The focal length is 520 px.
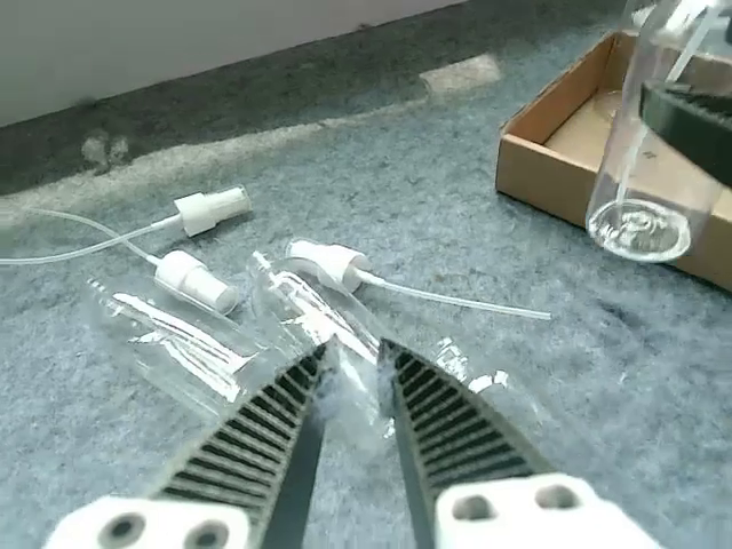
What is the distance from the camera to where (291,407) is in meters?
0.11

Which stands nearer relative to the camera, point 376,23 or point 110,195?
point 110,195

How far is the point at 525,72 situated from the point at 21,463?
40.2 cm

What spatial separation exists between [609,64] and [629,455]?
0.28 m

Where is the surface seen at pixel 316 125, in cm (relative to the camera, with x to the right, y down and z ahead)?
(-3.6, -10.8, 37.5)

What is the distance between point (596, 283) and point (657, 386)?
0.195ft

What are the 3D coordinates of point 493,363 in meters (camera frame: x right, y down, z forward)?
(0.059, 0.042, 0.240)

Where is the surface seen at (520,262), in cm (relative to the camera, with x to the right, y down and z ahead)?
(8.3, -0.6, 27.8)

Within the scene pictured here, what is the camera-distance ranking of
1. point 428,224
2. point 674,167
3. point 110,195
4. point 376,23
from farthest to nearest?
point 376,23 → point 110,195 → point 428,224 → point 674,167

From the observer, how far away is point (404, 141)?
1.165 ft

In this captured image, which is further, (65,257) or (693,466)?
(65,257)

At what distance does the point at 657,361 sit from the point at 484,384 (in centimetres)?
7.9

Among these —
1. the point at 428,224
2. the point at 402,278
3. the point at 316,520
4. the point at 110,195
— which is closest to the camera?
the point at 316,520

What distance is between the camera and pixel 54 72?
39.6 centimetres

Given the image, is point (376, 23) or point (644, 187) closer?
point (644, 187)

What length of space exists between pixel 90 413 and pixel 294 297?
0.11 metres

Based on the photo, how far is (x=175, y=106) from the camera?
0.41 metres

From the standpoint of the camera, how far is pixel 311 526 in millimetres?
200

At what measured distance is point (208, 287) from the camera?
0.26m

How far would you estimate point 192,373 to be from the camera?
0.25m

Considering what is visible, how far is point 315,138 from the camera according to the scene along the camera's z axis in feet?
1.20

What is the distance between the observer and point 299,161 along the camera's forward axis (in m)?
0.35

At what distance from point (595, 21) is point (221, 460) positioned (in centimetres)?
48.3
